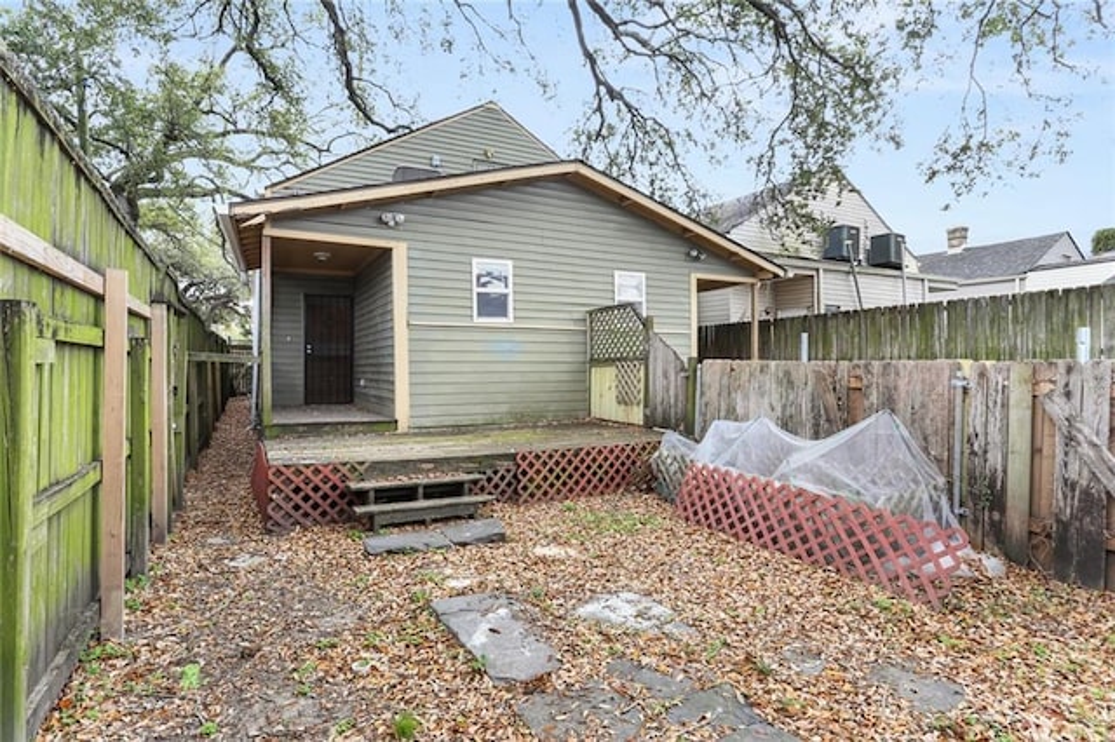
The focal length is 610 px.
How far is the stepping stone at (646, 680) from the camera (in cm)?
278.5
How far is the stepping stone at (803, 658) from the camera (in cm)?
297.9
